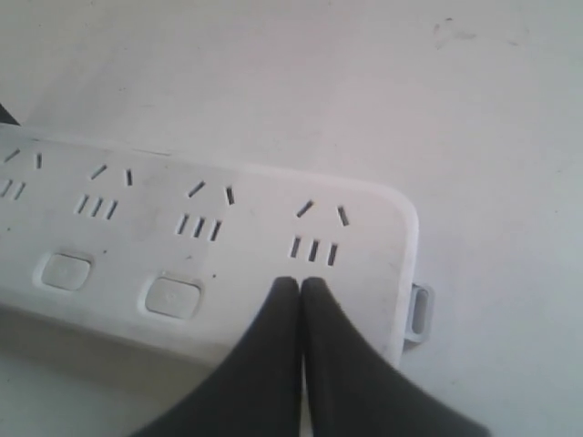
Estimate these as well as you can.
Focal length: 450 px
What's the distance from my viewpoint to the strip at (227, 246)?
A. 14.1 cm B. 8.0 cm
A
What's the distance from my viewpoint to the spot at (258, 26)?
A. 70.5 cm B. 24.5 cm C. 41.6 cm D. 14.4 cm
B
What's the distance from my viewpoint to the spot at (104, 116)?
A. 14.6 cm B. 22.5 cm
B
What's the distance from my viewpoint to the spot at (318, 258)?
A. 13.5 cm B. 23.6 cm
A
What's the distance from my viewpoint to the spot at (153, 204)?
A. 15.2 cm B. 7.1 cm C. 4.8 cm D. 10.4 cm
A
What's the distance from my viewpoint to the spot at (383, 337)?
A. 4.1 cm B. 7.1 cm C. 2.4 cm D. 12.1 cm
D
